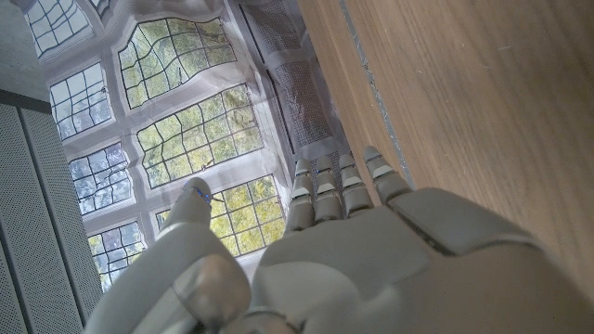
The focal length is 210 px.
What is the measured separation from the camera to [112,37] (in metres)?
0.597

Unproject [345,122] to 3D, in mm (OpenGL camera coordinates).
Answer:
(133, 116, -517)

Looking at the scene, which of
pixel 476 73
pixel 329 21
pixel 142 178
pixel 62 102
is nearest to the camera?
pixel 476 73

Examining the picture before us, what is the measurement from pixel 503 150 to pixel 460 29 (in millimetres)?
86

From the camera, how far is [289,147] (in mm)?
531

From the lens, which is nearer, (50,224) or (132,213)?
(132,213)

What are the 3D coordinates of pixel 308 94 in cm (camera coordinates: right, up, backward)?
(4.3, 19.2, -55.1)

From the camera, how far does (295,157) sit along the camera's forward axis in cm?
53.2

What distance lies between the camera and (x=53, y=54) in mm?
644

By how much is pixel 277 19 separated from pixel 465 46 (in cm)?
55.4

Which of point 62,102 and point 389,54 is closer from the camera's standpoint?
point 389,54

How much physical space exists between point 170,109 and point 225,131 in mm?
170

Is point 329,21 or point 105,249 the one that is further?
point 105,249

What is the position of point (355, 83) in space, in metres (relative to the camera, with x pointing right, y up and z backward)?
(0.114, 0.148, -0.372)

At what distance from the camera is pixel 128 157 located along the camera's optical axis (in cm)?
59.4

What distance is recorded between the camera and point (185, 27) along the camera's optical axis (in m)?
0.542

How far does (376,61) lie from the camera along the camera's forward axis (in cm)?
28.0

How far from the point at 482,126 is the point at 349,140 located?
1.258 feet

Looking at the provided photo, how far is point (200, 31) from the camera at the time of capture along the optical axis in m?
0.555

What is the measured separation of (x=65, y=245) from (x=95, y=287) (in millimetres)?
274

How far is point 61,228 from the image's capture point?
3.783ft

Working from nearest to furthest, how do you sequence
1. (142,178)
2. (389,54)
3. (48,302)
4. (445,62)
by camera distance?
(445,62) → (389,54) → (142,178) → (48,302)

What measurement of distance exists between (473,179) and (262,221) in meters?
0.437
